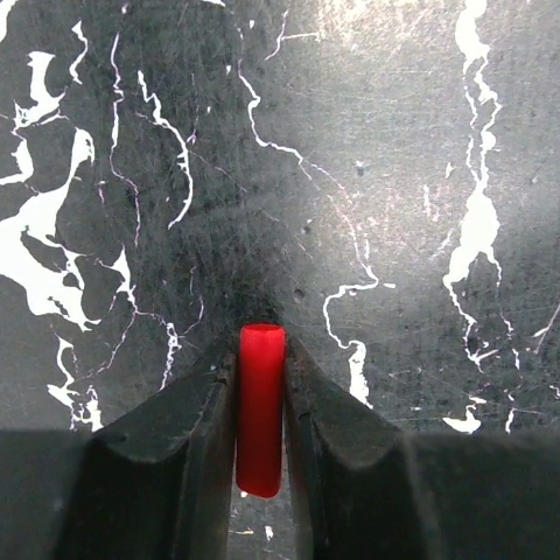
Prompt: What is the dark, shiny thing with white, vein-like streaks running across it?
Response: It is a flat surface with a marble-like pattern.

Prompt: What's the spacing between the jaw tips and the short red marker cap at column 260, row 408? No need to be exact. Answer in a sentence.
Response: The straight-line distance between the gripper tips and the short red marker cap at column 260, row 408 is 0.03 metres.

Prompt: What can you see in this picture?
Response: A red cylinder, dark gripper fingers, a black-and-white marbled surface

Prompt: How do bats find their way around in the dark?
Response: Many bats make high-pitched sounds and listen for the echoes.

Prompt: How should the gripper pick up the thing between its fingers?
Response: Squeeze gently from both sides

